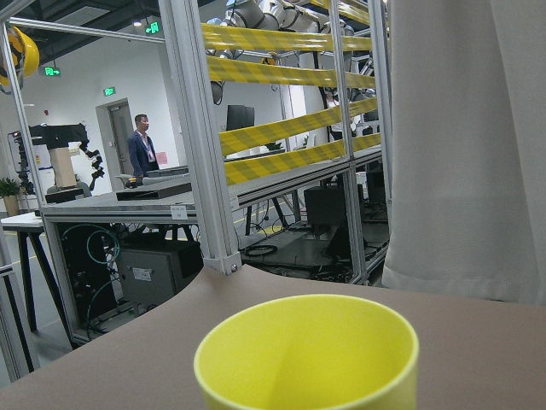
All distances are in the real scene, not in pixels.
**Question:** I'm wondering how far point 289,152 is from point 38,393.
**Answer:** About 154 centimeters.

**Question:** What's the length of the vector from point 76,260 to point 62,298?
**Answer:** About 21 centimeters.

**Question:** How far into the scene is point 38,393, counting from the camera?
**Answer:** About 31 centimeters.

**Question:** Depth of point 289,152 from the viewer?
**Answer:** About 178 centimeters.

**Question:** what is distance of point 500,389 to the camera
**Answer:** About 24 centimeters.

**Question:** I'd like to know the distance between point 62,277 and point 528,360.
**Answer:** About 221 centimeters.

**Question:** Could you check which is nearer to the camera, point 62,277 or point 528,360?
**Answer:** Point 528,360.

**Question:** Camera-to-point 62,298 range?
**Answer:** About 208 centimeters.

